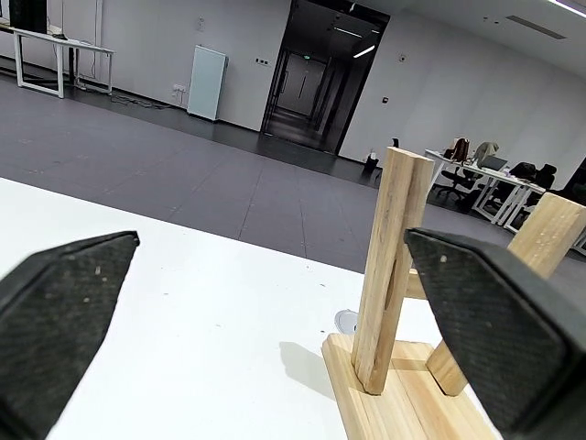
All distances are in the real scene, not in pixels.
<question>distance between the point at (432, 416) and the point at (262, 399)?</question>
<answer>16.5 centimeters</answer>
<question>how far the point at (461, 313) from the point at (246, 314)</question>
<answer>30.2 centimeters</answer>
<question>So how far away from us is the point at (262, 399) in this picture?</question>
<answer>25.7 centimeters</answer>
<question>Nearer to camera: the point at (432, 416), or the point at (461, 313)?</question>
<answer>the point at (461, 313)</answer>
